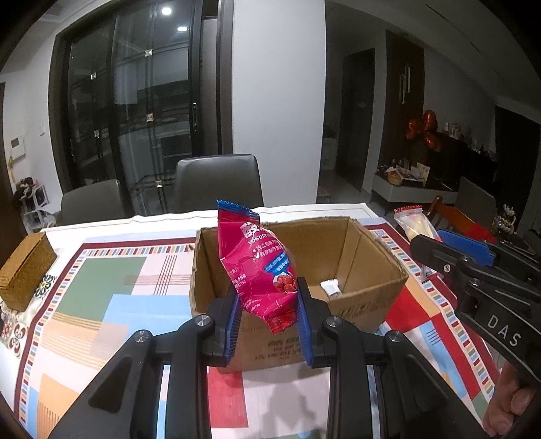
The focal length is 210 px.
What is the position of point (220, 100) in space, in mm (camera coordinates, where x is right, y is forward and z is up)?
(-290, 1078, 798)

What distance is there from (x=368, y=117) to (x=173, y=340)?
303.7 cm

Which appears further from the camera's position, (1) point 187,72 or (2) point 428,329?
(1) point 187,72

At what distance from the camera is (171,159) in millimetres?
1334

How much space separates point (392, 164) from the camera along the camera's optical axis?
2161 mm

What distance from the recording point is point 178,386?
0.045 metres

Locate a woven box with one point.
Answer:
(25, 270)

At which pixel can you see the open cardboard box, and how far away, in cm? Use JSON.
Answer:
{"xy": [369, 270], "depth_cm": 27.3}

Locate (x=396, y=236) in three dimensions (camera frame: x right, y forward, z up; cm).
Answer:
(38.0, 53.0, -1.9)

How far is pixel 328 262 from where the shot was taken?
35.0 centimetres

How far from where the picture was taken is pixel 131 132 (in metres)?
1.153

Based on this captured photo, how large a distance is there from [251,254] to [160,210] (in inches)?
67.14

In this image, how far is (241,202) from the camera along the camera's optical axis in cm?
88.5

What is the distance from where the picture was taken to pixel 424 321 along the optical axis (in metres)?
0.285

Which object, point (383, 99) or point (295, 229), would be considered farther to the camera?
point (383, 99)

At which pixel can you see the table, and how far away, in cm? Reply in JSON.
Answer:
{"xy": [112, 287], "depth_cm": 35.1}

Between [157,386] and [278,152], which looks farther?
[278,152]

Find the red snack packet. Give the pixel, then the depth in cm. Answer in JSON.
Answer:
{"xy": [260, 270], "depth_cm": 9.4}

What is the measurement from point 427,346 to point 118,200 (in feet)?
3.348

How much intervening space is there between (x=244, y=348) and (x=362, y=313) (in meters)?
0.134

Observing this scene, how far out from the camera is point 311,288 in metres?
0.366
